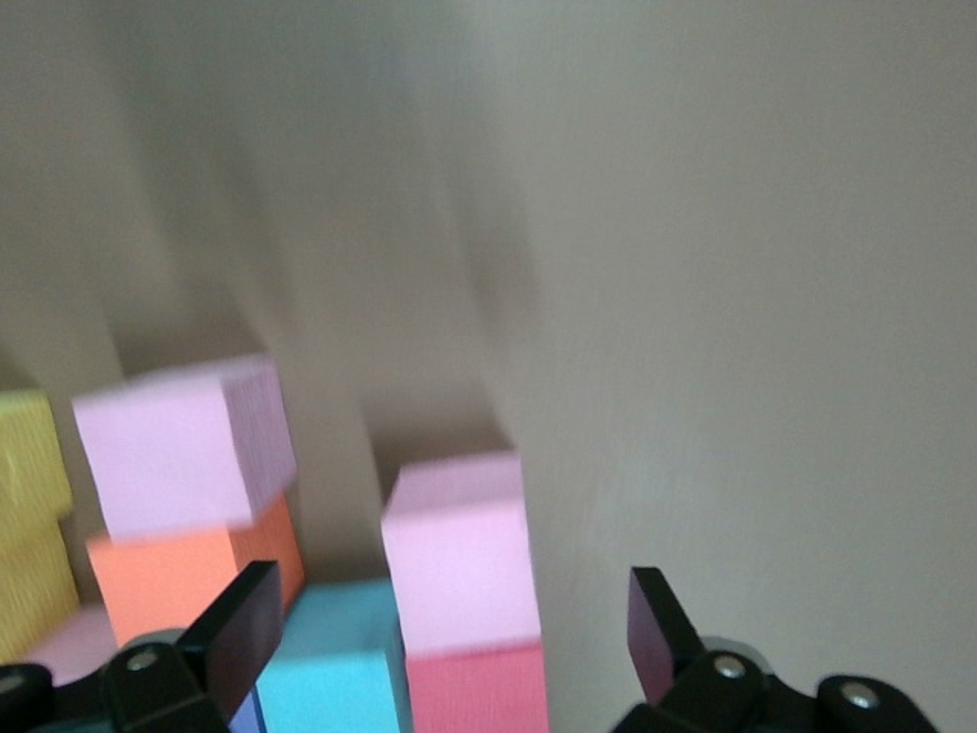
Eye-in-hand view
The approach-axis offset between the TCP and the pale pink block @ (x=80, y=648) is 0.108m.
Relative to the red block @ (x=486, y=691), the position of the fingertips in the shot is higher.
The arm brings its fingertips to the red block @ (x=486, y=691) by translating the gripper 0.007m to the right, 0.073m down and 0.068m forward.
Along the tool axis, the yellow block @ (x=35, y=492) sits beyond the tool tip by 0.117m.
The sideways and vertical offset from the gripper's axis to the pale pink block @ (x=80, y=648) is 0.186m to the left and 0.078m down.
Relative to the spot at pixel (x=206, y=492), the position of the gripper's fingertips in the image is lower.
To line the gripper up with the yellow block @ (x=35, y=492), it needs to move 0.209m to the left.
